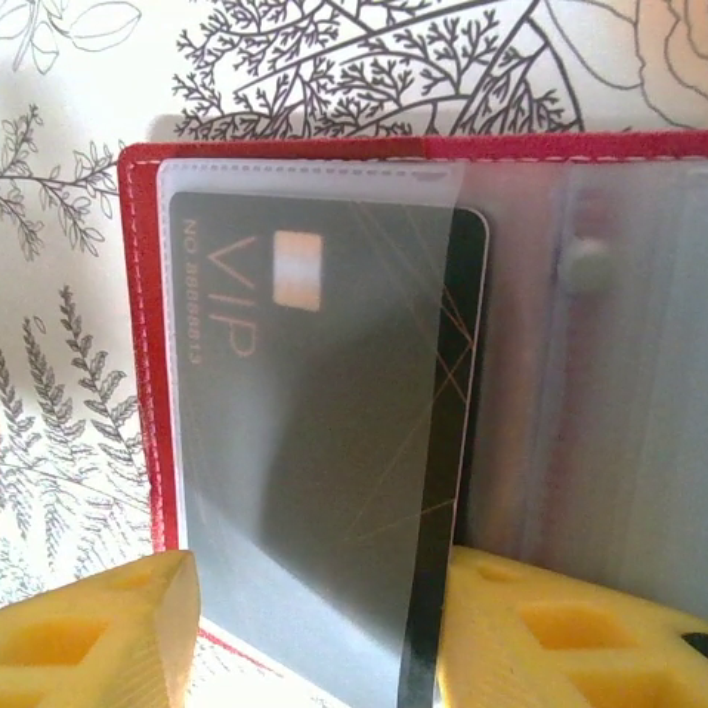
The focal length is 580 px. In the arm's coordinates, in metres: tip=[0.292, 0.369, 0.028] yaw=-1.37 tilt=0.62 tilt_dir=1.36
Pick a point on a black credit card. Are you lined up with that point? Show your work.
Black credit card: at (333, 444)
Spot straight below the gripper: (338, 552)
Error right in the picture ~ 0.000 m
Error up in the picture ~ 0.020 m
Picture right, in the arm's axes = (cos(yaw), sin(yaw)) = (cos(-1.37), sin(-1.37)) = (0.199, -0.980)
Picture up, in the arm's axes = (-sin(yaw), cos(yaw)) = (0.980, 0.199)
Move = error right * picture right + error up * picture up = 0.000 * (0.199, -0.980) + 0.020 * (0.980, 0.199) = (0.020, 0.004) m
Target = tip + move = (0.292, 0.369) + (0.020, 0.004) = (0.312, 0.373) m
Length of the move = sqrt(0.020**2 + 0.004**2) = 0.02040 m
Lined up (within 0.02 m)? 0.02040 >= 0.02, so no
